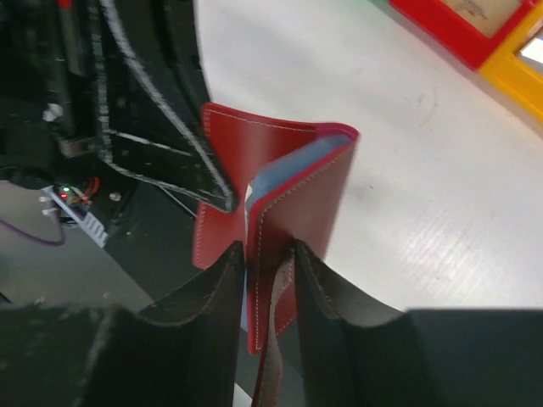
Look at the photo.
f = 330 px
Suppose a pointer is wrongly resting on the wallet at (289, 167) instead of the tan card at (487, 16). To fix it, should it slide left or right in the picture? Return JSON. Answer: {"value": "right"}
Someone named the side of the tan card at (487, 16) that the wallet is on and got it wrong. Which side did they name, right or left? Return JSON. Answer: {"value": "right"}
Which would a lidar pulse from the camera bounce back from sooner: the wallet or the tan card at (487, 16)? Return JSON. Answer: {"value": "the wallet"}
